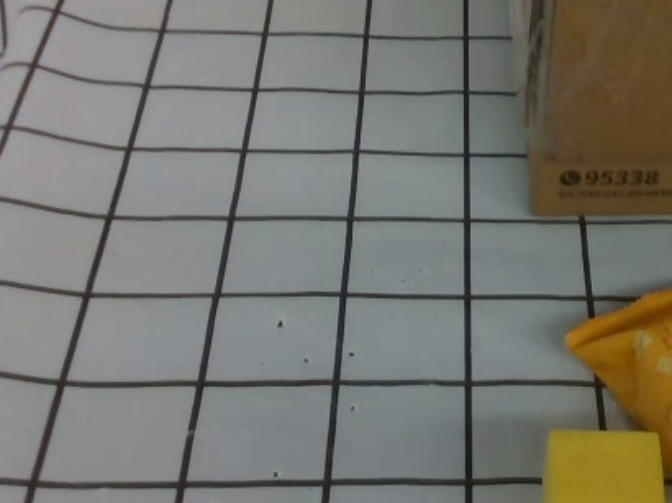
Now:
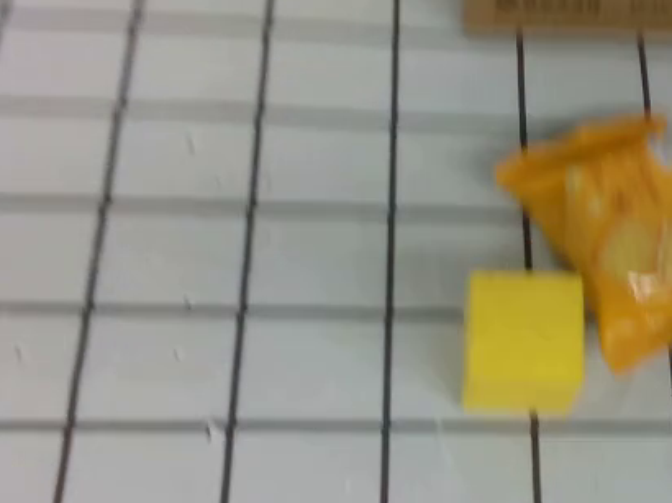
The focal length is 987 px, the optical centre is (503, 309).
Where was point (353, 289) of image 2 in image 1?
[433, 460]
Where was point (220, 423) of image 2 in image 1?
out of view
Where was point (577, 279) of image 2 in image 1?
[654, 435]
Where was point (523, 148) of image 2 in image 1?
[591, 315]
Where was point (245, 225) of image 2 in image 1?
[330, 399]
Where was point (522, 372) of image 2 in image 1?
out of view
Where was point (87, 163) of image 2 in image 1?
[183, 348]
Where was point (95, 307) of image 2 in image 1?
[188, 483]
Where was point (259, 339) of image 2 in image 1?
out of view
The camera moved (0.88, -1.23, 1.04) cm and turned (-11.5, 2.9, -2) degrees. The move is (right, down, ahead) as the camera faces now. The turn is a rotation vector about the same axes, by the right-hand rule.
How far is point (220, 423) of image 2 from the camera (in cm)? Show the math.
In image 1: out of view, so can't triangulate
Estimated depth ≈ 32.4 cm
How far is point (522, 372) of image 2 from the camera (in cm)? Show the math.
In image 1: out of view, so can't triangulate
Estimated depth ≈ 30.3 cm
